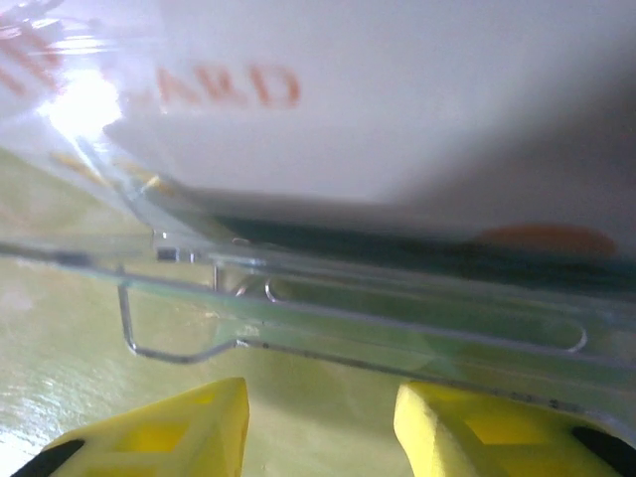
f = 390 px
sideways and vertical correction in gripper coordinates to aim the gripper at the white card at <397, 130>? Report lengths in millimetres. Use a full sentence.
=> The sideways and vertical offset from the gripper's axis to the white card at <397, 130> is 14 mm to the right and 59 mm up.
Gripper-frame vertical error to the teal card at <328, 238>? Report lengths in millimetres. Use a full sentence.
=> The up/down offset of the teal card at <328, 238> from the tool axis, in gripper coordinates, is 35 mm up.
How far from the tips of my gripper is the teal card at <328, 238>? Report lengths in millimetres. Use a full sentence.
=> The distance from the fingertips to the teal card at <328, 238> is 37 mm.
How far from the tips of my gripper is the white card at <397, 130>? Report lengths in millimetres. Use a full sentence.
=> The distance from the fingertips to the white card at <397, 130> is 62 mm.
